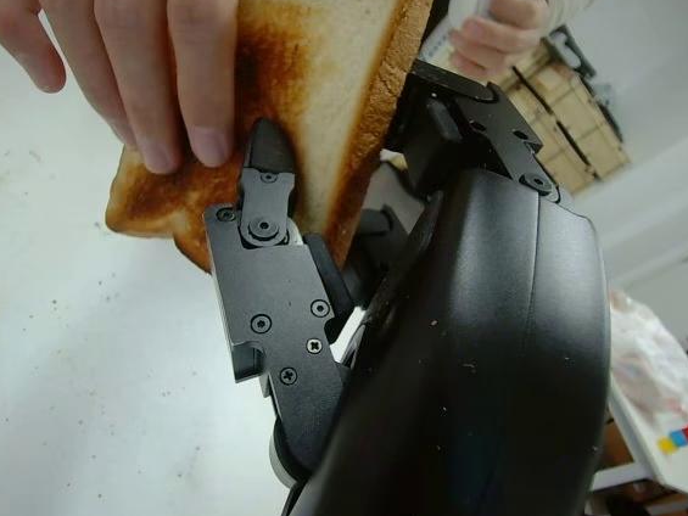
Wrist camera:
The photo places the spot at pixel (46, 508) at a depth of 17 cm.
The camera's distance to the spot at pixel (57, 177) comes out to 27 cm.
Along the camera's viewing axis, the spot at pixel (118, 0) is 10 cm out.
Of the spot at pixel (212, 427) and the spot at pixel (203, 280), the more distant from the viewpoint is the spot at pixel (203, 280).
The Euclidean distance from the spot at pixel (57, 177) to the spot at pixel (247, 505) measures 27 cm.
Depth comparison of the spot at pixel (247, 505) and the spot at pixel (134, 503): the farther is the spot at pixel (247, 505).
